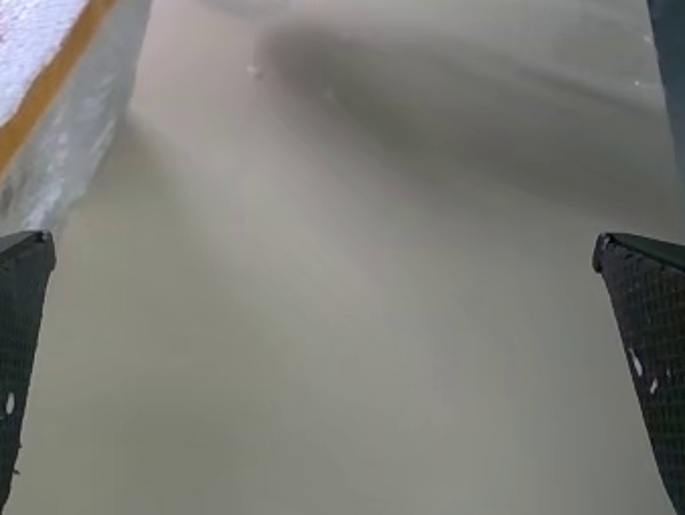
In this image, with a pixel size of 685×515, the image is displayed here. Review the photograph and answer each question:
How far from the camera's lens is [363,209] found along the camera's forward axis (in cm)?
31.6

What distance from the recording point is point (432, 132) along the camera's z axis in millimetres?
356

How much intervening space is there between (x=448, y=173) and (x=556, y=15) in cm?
16.2

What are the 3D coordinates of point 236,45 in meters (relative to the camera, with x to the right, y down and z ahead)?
(-0.049, -0.098, 0.360)

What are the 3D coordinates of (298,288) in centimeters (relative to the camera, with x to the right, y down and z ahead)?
(-1.6, 1.1, 28.4)

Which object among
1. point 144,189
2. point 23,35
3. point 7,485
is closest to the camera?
point 7,485

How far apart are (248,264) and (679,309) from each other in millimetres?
209

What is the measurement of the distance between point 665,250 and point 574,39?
37.0 cm

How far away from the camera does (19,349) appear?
8.6 centimetres

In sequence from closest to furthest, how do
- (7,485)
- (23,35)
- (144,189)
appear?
(7,485)
(23,35)
(144,189)

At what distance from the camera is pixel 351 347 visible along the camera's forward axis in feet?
0.901

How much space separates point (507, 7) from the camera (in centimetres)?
43.9

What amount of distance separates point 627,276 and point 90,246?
210 millimetres

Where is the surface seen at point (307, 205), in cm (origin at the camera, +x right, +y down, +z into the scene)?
(-1.4, -2.0, 31.0)

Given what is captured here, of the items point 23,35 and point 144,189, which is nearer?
point 23,35

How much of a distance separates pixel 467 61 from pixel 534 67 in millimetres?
36

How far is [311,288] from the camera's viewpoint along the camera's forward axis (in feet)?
0.937

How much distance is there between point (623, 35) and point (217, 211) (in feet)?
0.899

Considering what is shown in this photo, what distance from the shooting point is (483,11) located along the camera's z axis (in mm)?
432

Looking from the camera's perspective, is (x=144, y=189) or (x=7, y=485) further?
(x=144, y=189)

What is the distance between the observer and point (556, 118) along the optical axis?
38.5cm

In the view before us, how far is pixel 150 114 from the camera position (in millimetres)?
320
